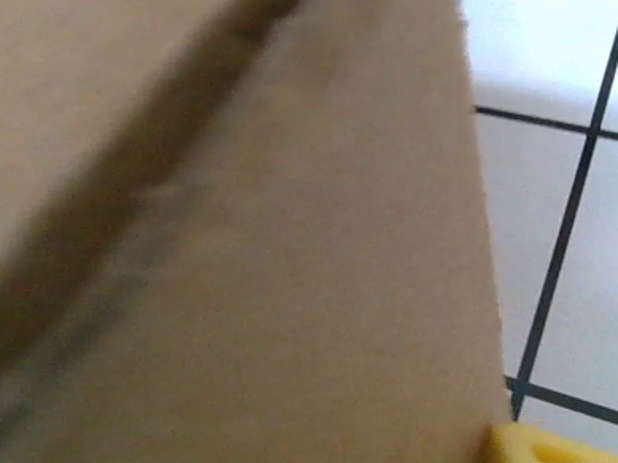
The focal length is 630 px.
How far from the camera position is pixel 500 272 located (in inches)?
7.88

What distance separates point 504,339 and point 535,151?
2.90 inches

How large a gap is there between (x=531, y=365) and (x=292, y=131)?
15.5 centimetres

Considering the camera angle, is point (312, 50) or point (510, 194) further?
point (510, 194)

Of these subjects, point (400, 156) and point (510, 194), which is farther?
point (510, 194)

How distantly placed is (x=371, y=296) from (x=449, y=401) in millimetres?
27

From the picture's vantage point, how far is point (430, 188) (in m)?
0.07

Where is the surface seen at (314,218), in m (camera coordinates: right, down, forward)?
(0.001, -0.001, 0.055)

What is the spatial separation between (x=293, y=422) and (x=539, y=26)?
0.789 feet

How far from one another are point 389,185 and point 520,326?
0.14 m

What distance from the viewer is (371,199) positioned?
0.06m

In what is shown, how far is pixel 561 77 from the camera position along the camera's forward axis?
9.28 inches

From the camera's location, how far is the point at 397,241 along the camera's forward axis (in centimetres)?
6.5

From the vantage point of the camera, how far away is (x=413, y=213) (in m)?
0.07

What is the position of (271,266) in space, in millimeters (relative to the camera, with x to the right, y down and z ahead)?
(-3, 3, 52)

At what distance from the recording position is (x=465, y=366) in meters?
0.08

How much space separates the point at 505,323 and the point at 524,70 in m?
0.11

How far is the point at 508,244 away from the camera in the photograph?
8.06 inches

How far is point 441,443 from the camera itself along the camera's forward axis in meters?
0.08

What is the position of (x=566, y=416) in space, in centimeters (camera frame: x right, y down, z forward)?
(7.3, 5.3, 17.2)
